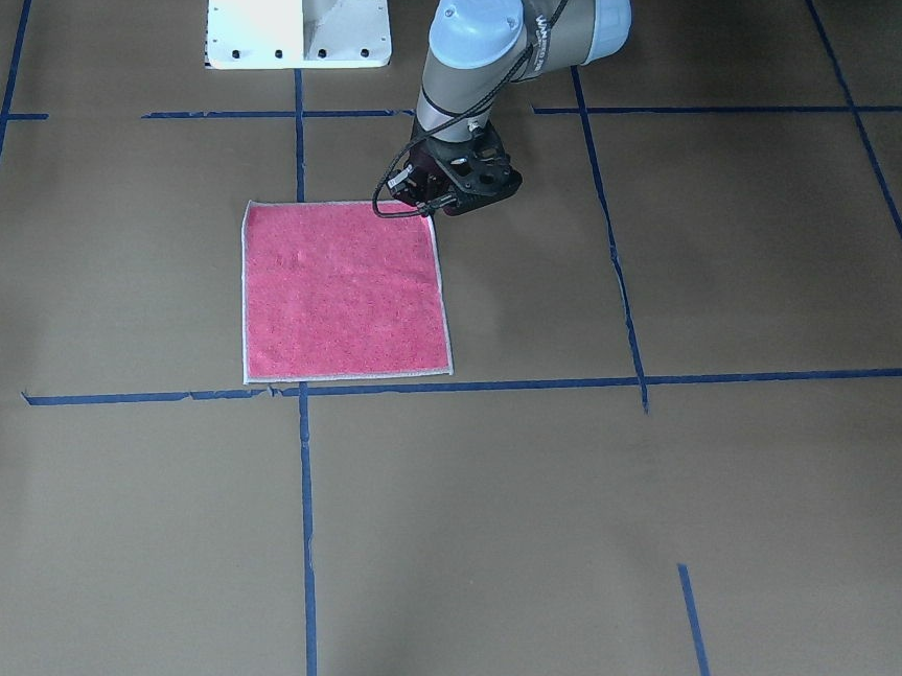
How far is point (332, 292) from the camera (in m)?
0.886
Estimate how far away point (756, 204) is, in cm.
96.8
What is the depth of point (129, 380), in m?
0.831
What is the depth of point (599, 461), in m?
0.816
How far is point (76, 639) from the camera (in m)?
0.722
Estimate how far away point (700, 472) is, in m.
0.815
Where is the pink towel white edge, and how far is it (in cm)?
(332, 290), 88.6 cm
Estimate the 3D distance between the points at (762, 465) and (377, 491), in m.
0.439
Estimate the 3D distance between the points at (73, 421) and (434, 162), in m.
0.492
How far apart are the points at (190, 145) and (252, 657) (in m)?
0.628
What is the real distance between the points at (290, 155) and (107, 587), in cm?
56.5
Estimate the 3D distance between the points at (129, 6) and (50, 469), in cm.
67.8
